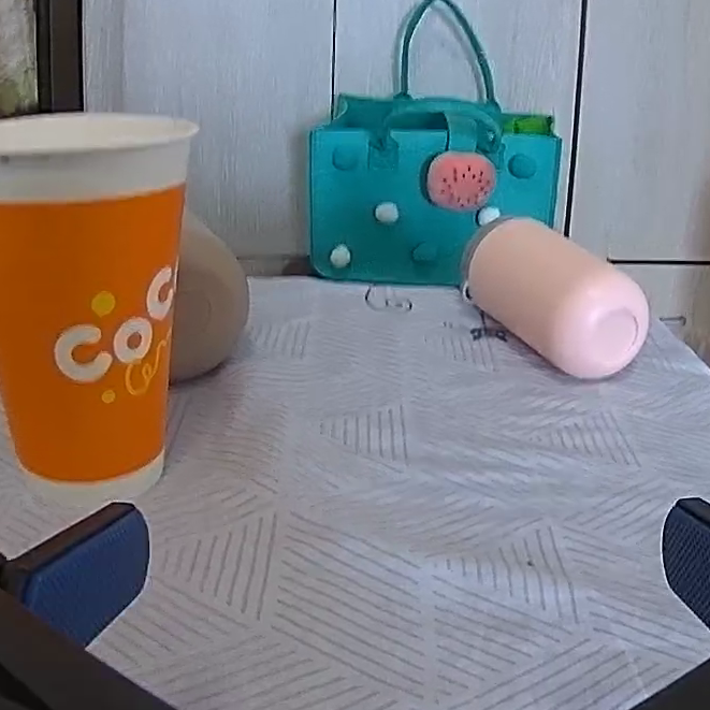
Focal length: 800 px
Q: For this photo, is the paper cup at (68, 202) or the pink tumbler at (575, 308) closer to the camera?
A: paper cup
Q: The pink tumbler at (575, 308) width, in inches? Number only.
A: 2.3
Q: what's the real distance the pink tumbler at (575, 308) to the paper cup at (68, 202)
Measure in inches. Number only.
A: 9.8
